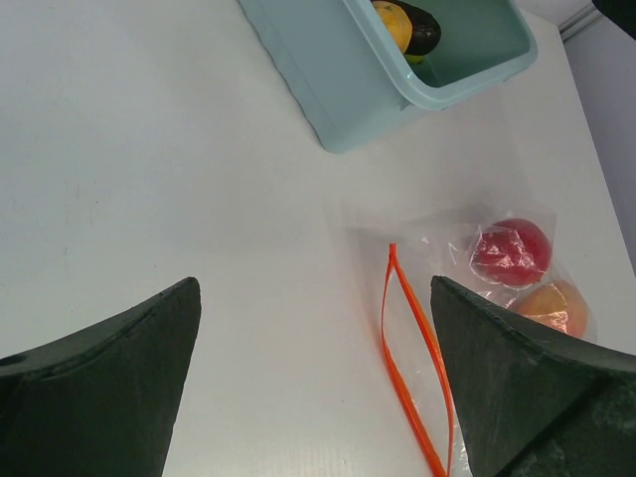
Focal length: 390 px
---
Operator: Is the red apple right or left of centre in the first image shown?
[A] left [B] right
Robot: [B]
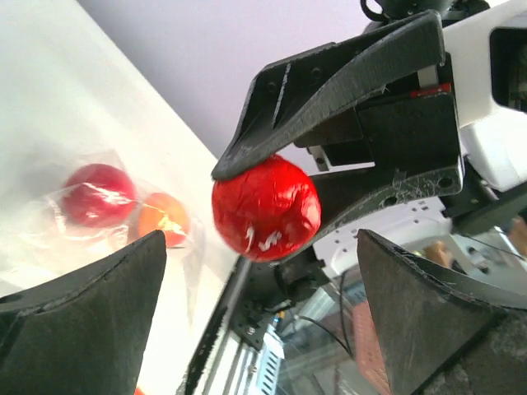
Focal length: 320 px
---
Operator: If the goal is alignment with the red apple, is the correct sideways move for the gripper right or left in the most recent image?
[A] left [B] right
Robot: [A]
